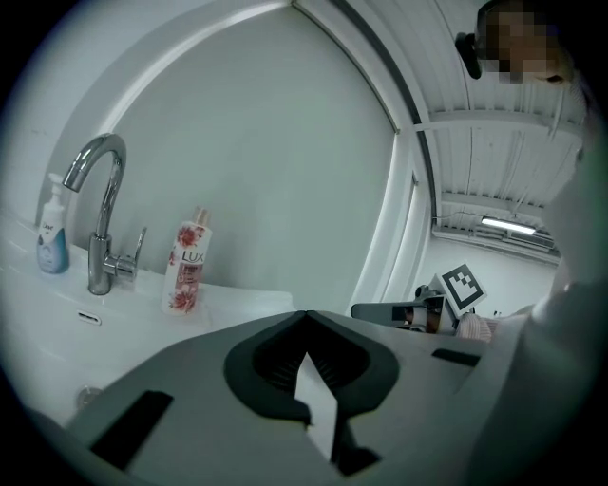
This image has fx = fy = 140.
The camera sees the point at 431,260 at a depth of 255.4 centimetres.
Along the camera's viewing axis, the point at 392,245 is 99.0 centimetres out.
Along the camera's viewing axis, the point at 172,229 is 33.9 centimetres out.
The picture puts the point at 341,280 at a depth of 90.3 centimetres.
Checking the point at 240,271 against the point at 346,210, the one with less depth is the point at 240,271.
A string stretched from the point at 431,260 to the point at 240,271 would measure 371.6 centimetres.
